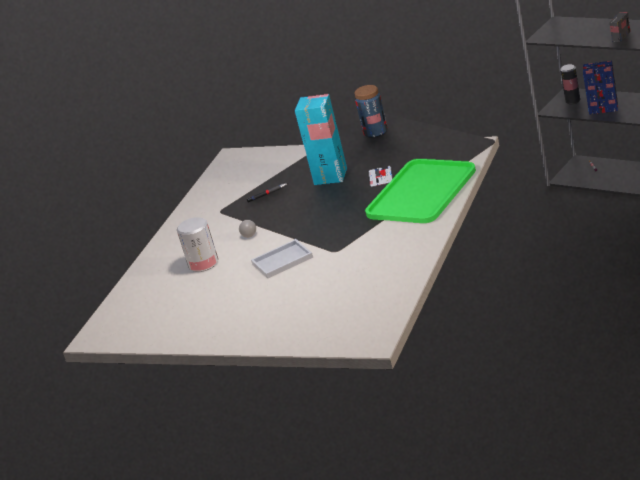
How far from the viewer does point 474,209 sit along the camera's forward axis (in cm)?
522.9

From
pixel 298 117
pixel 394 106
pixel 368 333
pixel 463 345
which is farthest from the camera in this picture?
pixel 394 106

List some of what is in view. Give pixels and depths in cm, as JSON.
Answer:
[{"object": "can", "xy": [197, 244], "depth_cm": 335.6}]

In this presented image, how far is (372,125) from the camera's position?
3.772 meters

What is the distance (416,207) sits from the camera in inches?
134.57

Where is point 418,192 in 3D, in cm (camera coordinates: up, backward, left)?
(11.4, -347.9, -23.7)

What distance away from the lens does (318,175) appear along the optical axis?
3623mm

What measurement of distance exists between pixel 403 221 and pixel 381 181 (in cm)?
22.5

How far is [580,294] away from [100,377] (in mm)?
1603

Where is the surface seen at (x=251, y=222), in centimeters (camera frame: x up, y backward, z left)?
(4.2, -346.9, 16.4)

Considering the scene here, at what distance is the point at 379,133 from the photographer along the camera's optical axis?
3785mm

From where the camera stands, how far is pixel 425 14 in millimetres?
6933

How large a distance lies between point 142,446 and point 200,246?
1277 mm

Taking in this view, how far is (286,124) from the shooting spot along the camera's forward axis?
6219 millimetres

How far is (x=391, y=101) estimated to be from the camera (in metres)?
6.178

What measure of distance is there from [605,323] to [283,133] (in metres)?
2.111

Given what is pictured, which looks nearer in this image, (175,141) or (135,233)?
(135,233)

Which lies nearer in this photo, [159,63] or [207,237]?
[207,237]
